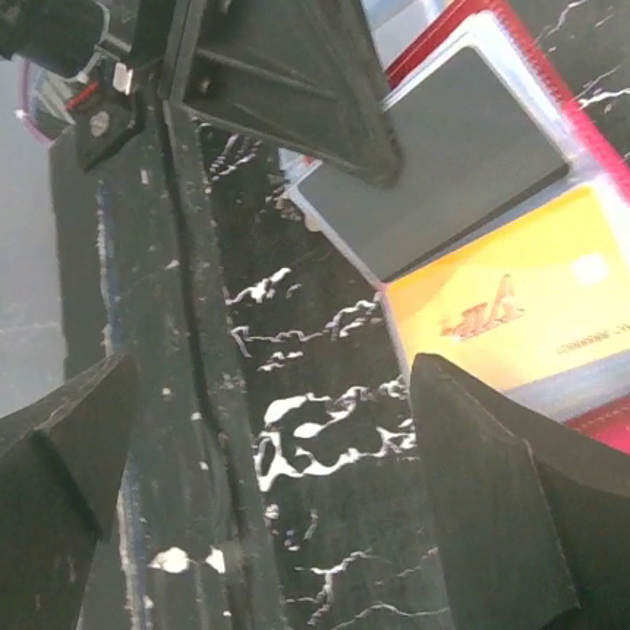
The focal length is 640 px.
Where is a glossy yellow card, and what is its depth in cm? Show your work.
Position in the image: (523, 306)
Opposite edges: (406, 357), (624, 260)
Size in pixels = √((624 − 406)² + (357 − 260)²) = 239 px
Actual size ≈ 8.4 cm
Distance from the camera = focal length × actual size ÷ size in pixels = 640 × 8.4 ÷ 239 = 22.5 cm
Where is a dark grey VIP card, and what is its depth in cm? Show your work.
Position in the image: (484, 160)
Opposite edges: (346, 248), (519, 106)
Size in pixels = √((519 − 346)² + (248 − 106)²) = 224 px
Actual size ≈ 8.2 cm
Distance from the camera = focal length × actual size ÷ size in pixels = 640 × 8.2 ÷ 224 = 23.4 cm
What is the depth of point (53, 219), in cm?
49.3
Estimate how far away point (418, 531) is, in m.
0.249
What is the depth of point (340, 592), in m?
0.266
